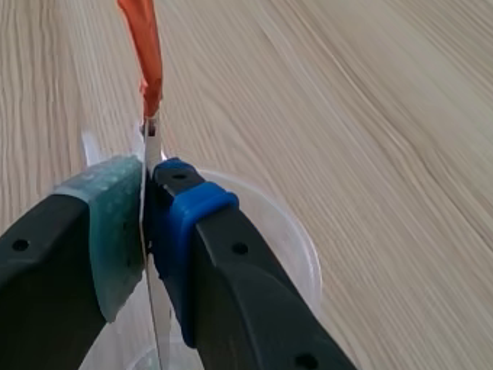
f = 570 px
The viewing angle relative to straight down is 42°.
